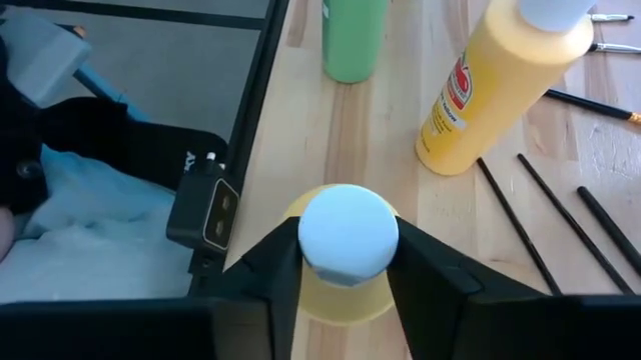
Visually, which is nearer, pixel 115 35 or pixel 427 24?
pixel 427 24

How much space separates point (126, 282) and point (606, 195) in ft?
1.346

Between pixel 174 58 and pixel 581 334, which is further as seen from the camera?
pixel 174 58

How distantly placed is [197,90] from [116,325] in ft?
4.726

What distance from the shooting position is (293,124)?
0.948 feet

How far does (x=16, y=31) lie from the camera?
1.344 ft

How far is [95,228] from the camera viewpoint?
1.045ft

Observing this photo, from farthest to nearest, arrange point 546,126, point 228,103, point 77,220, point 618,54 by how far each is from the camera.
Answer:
point 228,103, point 77,220, point 618,54, point 546,126

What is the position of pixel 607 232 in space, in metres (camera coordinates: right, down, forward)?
(0.221, 0.042, 0.247)

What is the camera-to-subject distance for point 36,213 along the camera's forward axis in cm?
39.0

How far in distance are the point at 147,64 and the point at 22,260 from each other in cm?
130.3

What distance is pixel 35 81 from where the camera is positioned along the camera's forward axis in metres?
0.387

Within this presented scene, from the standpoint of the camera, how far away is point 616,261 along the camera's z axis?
0.239 meters

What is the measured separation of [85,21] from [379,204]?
1960mm

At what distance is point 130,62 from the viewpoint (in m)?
1.412

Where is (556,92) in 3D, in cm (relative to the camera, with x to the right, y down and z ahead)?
(21.5, -7.7, 29.3)

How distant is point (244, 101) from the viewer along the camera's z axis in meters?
0.298
